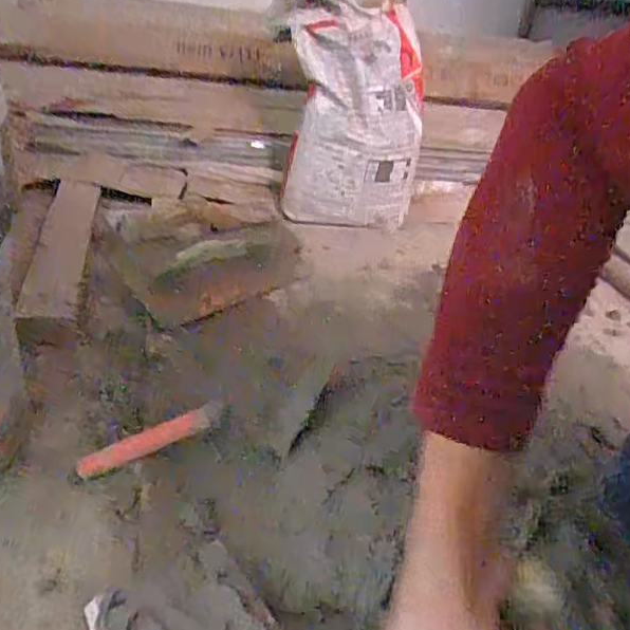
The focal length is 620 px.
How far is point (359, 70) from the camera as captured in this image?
3.038 feet

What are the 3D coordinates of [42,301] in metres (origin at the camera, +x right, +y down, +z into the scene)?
(-0.346, -0.017, 0.814)

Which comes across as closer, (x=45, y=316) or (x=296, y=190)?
(x=45, y=316)

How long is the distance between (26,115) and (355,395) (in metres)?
0.781

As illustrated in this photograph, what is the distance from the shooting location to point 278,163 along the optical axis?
1.181m

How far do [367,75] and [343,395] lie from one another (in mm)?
508

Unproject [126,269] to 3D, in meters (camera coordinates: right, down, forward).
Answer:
(-0.267, -0.065, 0.900)

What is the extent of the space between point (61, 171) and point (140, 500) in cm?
72.2

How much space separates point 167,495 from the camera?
654 millimetres

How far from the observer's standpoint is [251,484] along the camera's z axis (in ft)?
2.166

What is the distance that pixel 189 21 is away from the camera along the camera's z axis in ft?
3.793

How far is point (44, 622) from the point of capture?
0.561m

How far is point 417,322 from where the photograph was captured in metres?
0.969

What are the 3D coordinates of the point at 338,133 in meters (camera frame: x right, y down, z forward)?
(0.038, -0.282, 0.967)

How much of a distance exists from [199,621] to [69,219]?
2.900 feet

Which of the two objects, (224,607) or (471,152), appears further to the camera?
(471,152)

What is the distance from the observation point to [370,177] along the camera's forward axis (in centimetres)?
105.2

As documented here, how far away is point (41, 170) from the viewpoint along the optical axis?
45.24 inches

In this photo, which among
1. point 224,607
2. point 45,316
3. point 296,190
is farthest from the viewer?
point 296,190

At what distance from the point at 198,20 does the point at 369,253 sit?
1.690ft

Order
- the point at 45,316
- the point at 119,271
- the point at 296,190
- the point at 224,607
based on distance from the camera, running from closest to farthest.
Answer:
the point at 224,607 → the point at 45,316 → the point at 119,271 → the point at 296,190

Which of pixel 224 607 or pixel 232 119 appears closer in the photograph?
pixel 224 607

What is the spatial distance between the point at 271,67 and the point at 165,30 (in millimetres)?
232
